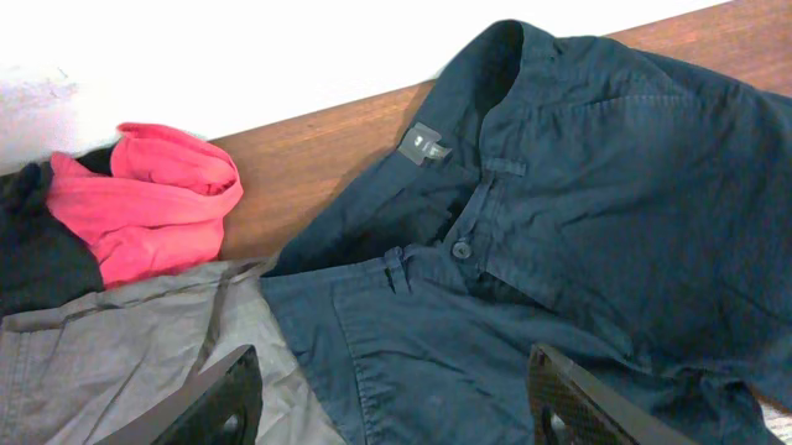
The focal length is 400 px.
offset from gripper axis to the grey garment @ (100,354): 10.1 inches left and 7.2 inches down
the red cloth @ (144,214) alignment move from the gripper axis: 9.8 inches left and 3.7 inches down
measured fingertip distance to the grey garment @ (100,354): 14.5 inches
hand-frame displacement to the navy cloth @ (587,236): 6.9 inches right, 3.9 inches down and 10.0 inches forward
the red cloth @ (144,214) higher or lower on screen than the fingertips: higher
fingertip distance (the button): 11.1 inches
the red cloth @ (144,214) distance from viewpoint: 15.5 inches
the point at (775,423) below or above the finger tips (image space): below
